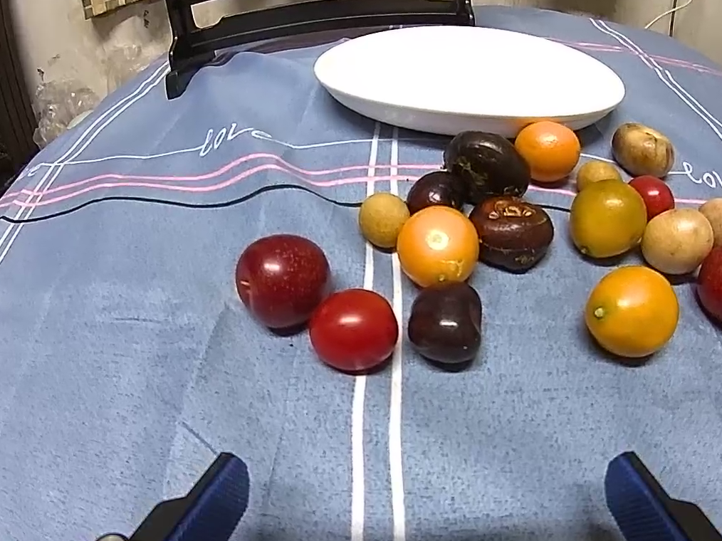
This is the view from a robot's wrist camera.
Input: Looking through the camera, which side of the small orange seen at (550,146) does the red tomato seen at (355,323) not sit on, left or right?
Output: Right
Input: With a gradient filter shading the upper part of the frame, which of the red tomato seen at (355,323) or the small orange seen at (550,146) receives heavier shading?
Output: The small orange
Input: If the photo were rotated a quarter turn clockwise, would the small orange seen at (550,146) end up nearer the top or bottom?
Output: Bottom
